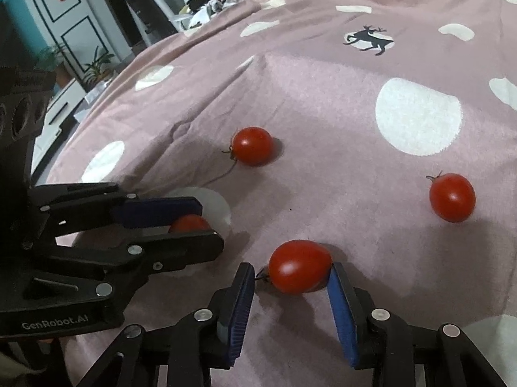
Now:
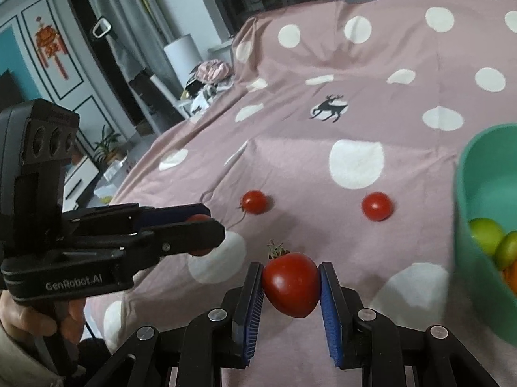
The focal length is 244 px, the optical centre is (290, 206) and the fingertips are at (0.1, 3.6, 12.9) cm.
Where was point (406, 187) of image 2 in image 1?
[489, 176]
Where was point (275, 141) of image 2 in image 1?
[295, 60]
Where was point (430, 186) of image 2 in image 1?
out of view
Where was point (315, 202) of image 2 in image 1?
[348, 164]
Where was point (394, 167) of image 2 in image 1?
[473, 139]
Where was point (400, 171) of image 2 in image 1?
[480, 147]
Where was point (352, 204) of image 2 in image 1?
[409, 177]
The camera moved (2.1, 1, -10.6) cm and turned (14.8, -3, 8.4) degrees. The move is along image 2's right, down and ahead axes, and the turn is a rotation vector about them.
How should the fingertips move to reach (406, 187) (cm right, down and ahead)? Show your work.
Match in image 1: (489, 176)
Lens distortion: too large to triangulate
Estimated depth ≈ 23.0 cm
Right of the camera ≈ 11.9 cm
Down from the camera ≈ -2.0 cm
From the fingertips = (right, down, depth) - fingertips = (11.9, -2.0, 23.0) - (0.1, 3.6, 12.9) = (11.8, -5.6, 10.1) cm
If I closed now, would that point be between the fingertips? no
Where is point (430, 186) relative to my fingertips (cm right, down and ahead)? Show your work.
Match in image 1: out of view, so can't triangulate
Estimated depth ≈ 20.3 cm
Right of the camera ≈ 13.2 cm
Down from the camera ≈ -1.9 cm
From the fingertips = (right, down, depth) - fingertips = (13.2, -1.9, 20.3) - (0.1, 3.6, 12.9) = (13.1, -5.5, 7.4) cm
If I closed now, would that point be between the fingertips? no
